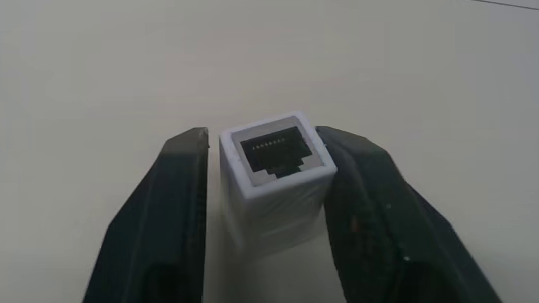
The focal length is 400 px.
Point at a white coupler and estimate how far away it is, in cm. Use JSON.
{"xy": [274, 183], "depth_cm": 8.1}
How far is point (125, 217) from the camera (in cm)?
6.8
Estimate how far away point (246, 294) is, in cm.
8.8
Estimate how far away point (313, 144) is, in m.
0.086
